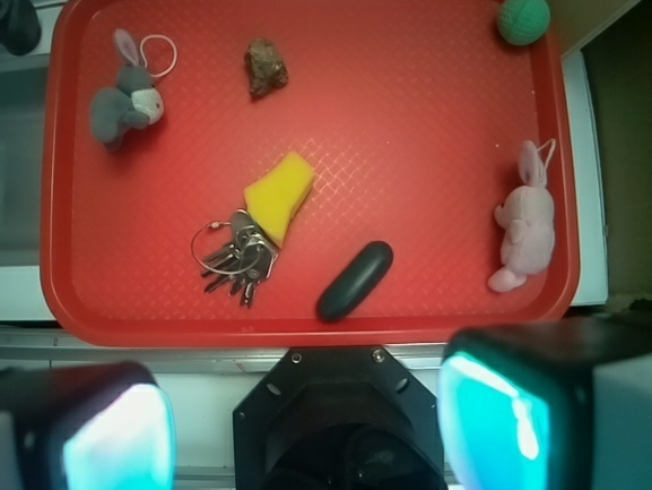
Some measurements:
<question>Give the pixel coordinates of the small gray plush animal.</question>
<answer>(123, 105)</answer>
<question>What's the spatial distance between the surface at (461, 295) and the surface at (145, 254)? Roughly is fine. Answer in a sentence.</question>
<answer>The surface at (145, 254) lies at a distance from the surface at (461, 295) of about 9 in.</answer>
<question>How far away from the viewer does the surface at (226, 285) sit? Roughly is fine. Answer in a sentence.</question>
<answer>Along the camera's viewing axis, the surface at (226, 285) is 11 in out.</answer>
